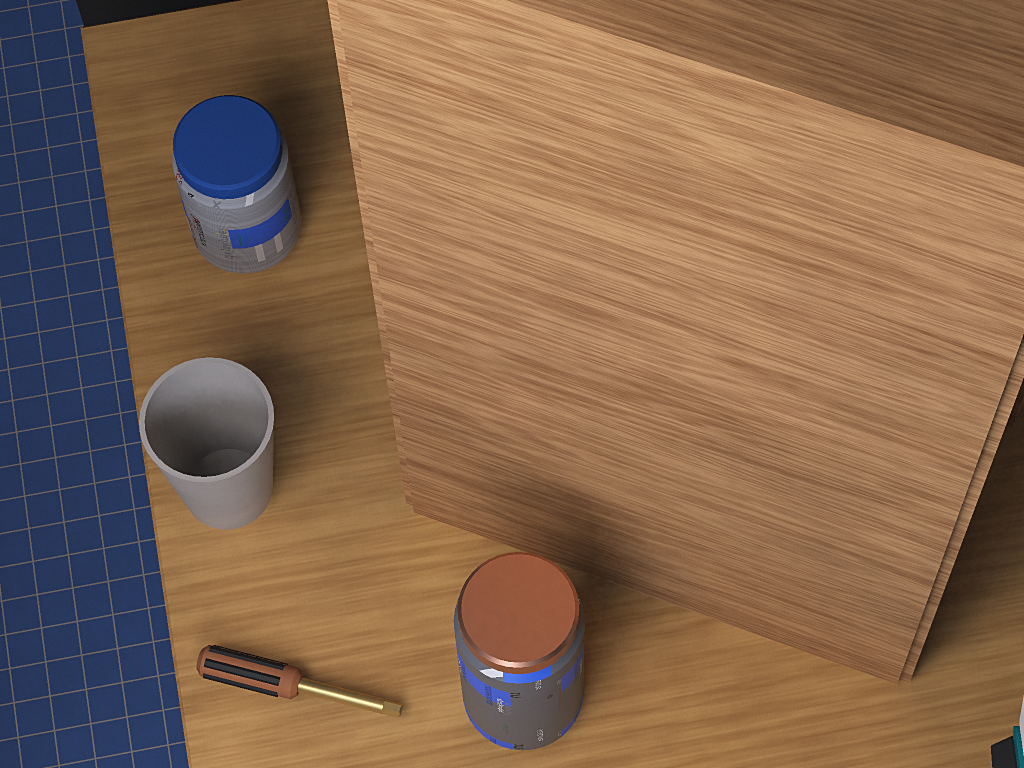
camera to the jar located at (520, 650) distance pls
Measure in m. 1.37
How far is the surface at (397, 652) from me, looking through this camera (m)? 1.53
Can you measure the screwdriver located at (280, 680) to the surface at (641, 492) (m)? 0.24
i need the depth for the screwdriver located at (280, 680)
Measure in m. 1.51
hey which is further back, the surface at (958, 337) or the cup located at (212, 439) cup located at (212, 439)
